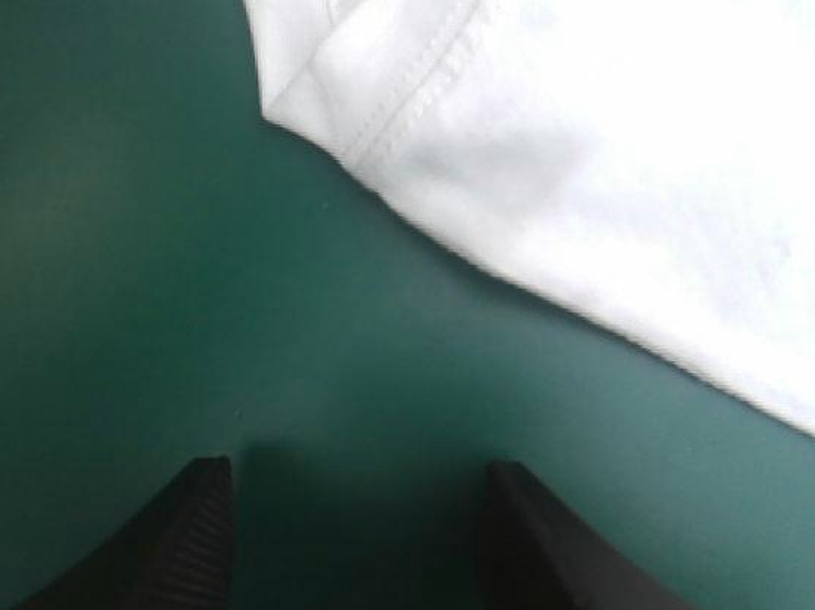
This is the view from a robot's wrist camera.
In the wrist view, how should the gripper be shifted to sit in line with the cloth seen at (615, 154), in cm? Roughly is fine.
Answer:
right: 4, up: 6
Suppose you drive the end effector forward by 2 centimetres. Would you still come up short of the cloth?
Answer:
No.
